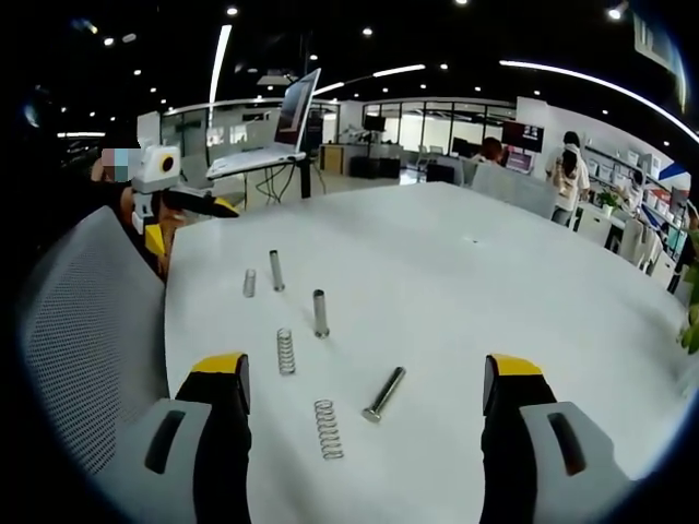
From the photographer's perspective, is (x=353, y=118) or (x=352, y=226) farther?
(x=353, y=118)

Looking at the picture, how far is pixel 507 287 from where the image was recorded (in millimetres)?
334

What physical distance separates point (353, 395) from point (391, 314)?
0.397ft

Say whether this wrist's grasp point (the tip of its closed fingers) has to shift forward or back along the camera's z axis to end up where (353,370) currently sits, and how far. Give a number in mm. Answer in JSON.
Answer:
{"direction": "forward", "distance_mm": 81}

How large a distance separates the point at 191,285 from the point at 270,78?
5592 millimetres

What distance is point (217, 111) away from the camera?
12.943 feet

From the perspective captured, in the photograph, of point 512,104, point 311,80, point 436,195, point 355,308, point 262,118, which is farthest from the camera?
point 262,118

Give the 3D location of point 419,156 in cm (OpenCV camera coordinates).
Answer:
(144.5, -234.0, 489.8)

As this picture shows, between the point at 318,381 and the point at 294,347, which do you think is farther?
the point at 294,347

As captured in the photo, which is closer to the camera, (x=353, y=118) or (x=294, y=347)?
(x=294, y=347)

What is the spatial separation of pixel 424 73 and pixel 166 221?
5.421m

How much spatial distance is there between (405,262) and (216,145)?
5686 millimetres

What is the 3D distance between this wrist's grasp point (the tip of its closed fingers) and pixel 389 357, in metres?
0.108

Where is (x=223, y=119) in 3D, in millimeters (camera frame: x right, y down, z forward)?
(-3196, -3271, 4089)

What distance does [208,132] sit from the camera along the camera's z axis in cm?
404.6

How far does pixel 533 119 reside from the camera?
276.3 cm

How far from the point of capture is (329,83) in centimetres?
446.0

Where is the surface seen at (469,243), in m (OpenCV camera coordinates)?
(0.252, -0.030, 0.481)

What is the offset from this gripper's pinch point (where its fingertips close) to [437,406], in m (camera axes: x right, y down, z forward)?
(0.068, 0.073, 0.042)

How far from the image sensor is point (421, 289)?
327 mm

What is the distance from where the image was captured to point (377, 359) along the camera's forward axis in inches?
8.62

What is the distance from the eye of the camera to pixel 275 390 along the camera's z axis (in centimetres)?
17.8

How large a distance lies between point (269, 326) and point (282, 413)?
0.112 meters

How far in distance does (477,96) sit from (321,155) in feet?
13.212

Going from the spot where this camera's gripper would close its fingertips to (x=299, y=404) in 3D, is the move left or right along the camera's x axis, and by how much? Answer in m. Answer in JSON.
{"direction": "left", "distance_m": 0.055}

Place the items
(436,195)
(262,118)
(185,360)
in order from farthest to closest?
(262,118), (436,195), (185,360)

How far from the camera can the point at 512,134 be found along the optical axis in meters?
2.985
